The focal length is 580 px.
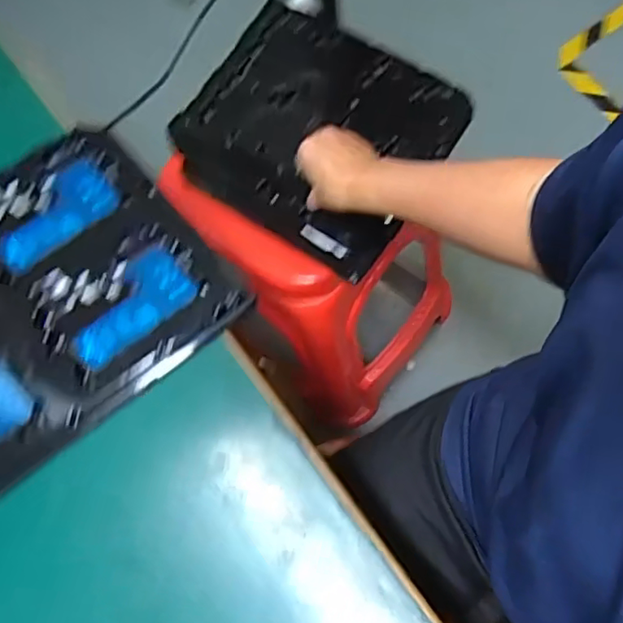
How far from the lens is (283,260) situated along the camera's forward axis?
2.501ft

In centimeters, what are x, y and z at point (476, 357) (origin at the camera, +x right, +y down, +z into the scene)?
(32.7, 9.2, 108.5)

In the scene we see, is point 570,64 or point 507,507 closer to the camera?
point 507,507

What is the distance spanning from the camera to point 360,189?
23.29 inches

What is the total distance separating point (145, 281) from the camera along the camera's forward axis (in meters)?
0.466

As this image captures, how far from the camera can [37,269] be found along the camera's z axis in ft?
1.600

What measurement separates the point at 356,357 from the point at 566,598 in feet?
2.403

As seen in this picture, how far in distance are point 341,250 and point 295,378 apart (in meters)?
0.355

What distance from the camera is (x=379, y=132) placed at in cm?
73.5

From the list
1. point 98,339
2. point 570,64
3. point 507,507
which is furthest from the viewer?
point 570,64

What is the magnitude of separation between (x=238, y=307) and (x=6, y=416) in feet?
0.579

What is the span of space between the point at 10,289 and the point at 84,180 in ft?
0.332

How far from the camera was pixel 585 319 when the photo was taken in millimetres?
245

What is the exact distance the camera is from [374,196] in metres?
0.582

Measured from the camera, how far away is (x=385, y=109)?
0.741 metres

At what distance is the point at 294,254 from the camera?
0.763 m

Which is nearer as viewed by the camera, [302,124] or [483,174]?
[483,174]

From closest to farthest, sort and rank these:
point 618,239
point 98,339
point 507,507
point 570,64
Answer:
point 618,239, point 507,507, point 98,339, point 570,64

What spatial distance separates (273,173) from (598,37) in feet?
3.502

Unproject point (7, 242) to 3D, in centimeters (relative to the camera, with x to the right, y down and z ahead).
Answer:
(-22.1, -4.5, 49.6)

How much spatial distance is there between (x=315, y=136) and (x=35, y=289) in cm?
30.1

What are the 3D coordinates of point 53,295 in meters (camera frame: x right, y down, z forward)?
(-0.182, -0.006, 0.471)

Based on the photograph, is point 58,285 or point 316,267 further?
point 316,267
